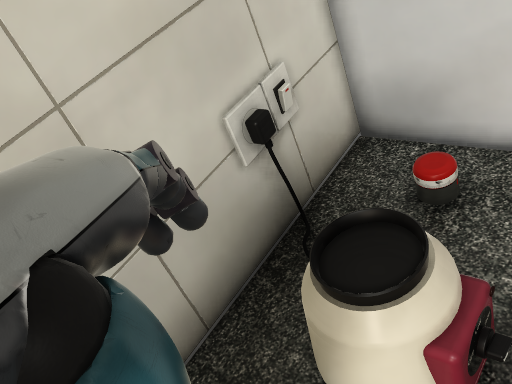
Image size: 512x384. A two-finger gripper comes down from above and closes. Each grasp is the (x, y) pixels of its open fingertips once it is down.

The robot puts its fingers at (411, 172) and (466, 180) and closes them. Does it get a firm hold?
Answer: Yes

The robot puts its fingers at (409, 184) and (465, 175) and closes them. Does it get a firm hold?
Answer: Yes

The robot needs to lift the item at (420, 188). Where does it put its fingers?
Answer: [[407, 182], [466, 174]]

